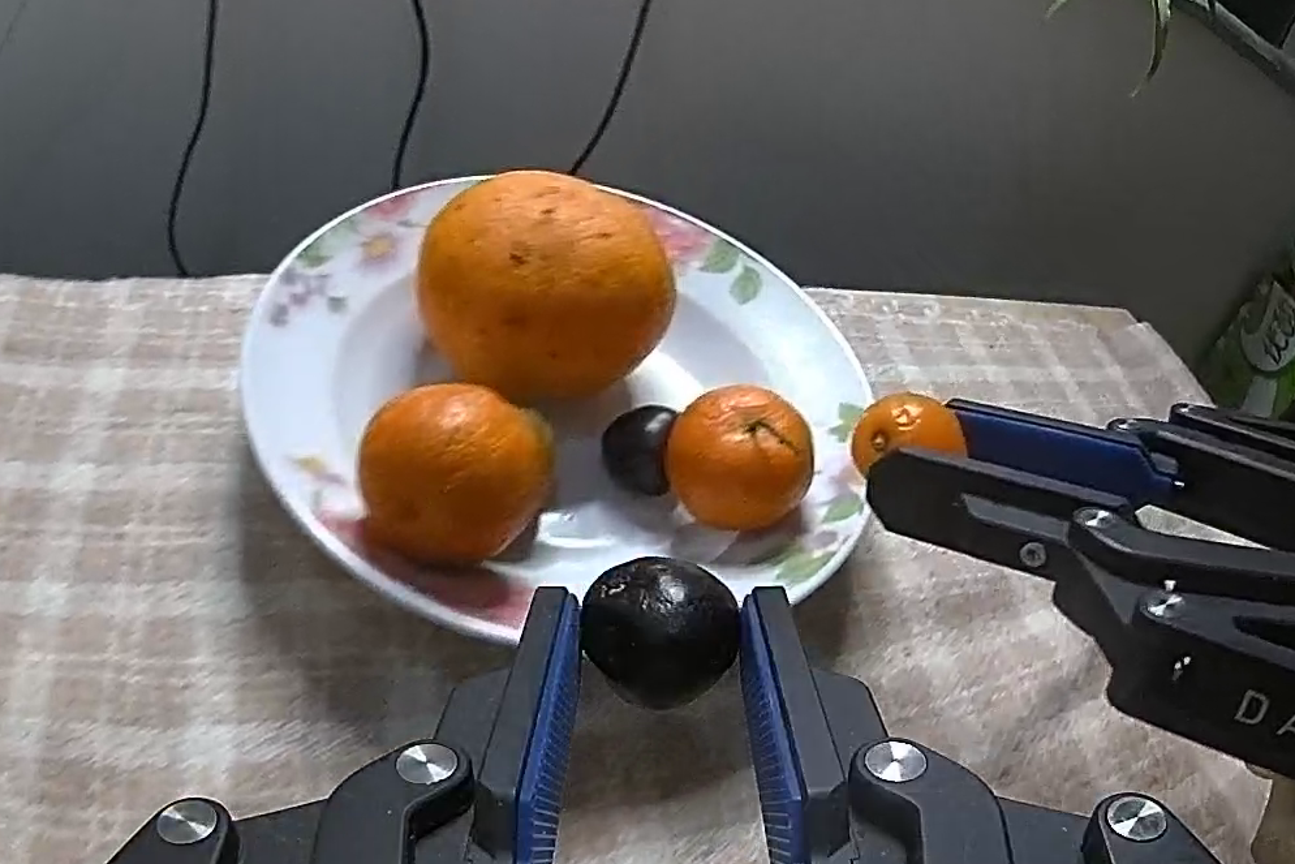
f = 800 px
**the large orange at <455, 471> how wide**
4.0cm

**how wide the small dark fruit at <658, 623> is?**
2.3cm

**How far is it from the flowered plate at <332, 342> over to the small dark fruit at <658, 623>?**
14.2cm

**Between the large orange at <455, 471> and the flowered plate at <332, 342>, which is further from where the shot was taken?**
the flowered plate

